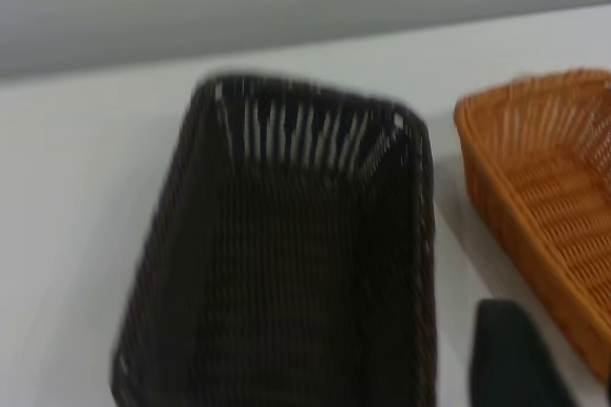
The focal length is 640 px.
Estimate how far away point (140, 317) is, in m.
0.420
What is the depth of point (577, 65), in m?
0.803
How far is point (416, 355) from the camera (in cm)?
43.3
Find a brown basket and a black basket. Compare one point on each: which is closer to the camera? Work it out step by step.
Brown basket: pixel (560, 147), depth ≈ 69.4 cm
Black basket: pixel (280, 327), depth ≈ 52.4 cm
Comparison: 52.4 < 69.4
Answer: black basket
